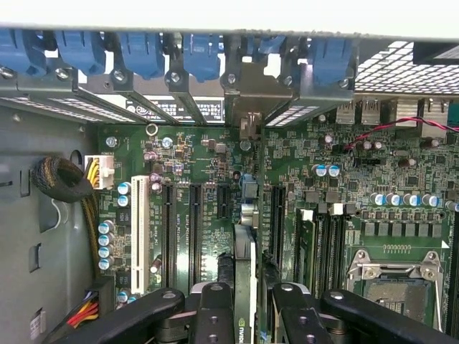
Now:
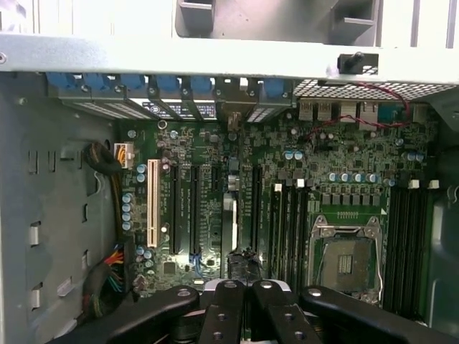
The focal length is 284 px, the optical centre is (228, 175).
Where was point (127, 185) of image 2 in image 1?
[105, 209]
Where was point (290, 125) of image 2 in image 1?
[322, 131]
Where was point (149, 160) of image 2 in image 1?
[133, 178]
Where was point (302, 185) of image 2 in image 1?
[340, 211]
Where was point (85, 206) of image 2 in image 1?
[38, 246]
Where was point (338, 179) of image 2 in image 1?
[386, 202]
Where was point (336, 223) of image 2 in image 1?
[382, 260]
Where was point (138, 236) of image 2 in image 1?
[120, 278]
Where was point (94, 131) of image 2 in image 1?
[53, 140]
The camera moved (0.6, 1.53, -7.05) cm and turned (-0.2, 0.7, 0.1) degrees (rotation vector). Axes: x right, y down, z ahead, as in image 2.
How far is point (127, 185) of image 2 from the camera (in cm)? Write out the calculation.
Match in image 1: (105, 209)
Lens distortion: small
Without the rotation = (105, 209) rotated by (0.2, -0.7, -0.1) degrees = (101, 208)
Parallax in x = 101 − 127 = -26 px
Pixels from centre = 101 − 228 = -127 px
Depth = (focal length × move right − pixels from centre × move ahead) ÷ parallax = (284 × 0.6 − (-127) × (-7.05)) ÷ (-26) = (170.4 − 895.35) ÷ (-26) = -724.95 ÷ (-26) = 27.9 cm
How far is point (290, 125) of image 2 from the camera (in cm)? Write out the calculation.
Match in image 1: (322, 131)
Lens distortion: small
Without the rotation = (322, 131) rotated by (0.2, -0.7, -0.1) degrees = (318, 130)
Parallax in x = 318 − 290 = 28 px
Pixels from centre = 318 − 228 = 90 px
Depth = (focal length × move right − pixels from centre × move ahead) ÷ parallax = (284 × 0.6 − 90 × (-7.05)) ÷ 28 = (170.4 − (-634.5)) ÷ 28 = 804.9 ÷ 28 = 28.7 cm
